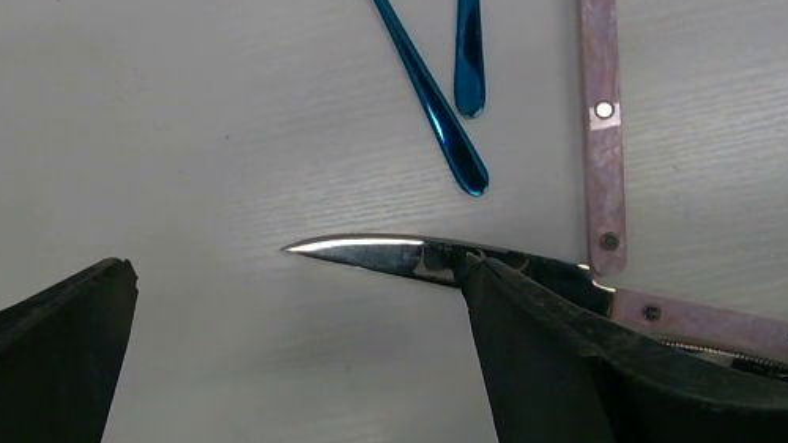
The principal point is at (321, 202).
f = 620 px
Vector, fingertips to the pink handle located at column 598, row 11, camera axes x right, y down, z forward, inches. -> [4.1, -3.3, 2.7]
